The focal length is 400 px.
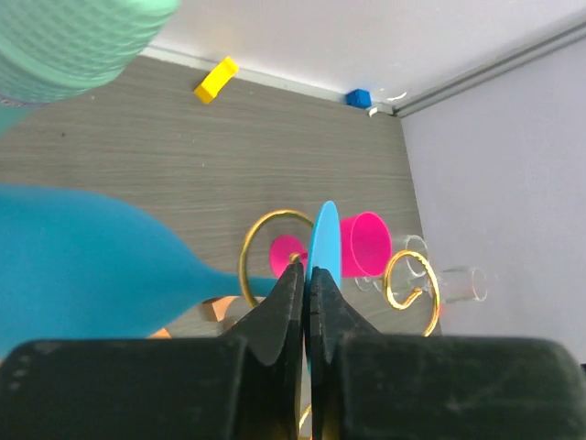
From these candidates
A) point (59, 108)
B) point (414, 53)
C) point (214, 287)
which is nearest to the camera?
point (214, 287)

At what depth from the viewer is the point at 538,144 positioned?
0.742m

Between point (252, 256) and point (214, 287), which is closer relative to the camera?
point (214, 287)

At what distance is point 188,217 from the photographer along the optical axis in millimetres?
524

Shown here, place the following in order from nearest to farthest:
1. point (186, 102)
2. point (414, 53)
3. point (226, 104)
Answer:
1. point (186, 102)
2. point (226, 104)
3. point (414, 53)

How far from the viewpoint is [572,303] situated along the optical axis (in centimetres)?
71.4

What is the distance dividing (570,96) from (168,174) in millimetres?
716

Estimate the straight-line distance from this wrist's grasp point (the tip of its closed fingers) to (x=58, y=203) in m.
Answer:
0.113

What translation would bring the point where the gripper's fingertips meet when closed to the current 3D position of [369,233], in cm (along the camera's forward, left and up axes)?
(38.4, -10.0, 0.1)

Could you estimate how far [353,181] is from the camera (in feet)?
2.520

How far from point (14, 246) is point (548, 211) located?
83.4cm

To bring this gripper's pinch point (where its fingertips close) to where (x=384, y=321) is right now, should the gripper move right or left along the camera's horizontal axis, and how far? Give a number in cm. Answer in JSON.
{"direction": "right", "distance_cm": 17.1}

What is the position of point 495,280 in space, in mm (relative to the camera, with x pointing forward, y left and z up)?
(815, -430, -129)

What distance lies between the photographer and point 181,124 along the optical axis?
1.790ft

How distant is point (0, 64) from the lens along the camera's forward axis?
0.348ft

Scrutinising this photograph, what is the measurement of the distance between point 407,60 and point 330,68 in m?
0.149

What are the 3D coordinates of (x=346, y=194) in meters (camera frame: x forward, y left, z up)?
(0.747, -0.102, 0.048)

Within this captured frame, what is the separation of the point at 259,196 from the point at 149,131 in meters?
0.181

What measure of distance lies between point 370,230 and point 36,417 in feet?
1.690

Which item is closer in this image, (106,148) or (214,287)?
(214,287)

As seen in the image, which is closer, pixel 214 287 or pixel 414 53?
pixel 214 287

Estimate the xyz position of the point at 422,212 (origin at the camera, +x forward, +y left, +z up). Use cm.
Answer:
(92.5, -30.8, 1.9)

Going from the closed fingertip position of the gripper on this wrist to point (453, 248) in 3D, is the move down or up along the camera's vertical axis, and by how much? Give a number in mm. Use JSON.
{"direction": "down", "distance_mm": 46}

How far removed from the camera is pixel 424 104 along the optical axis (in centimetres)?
90.0

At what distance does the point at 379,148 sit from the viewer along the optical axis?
2.785 feet

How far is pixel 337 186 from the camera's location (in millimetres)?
732

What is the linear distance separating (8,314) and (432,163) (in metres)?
0.882
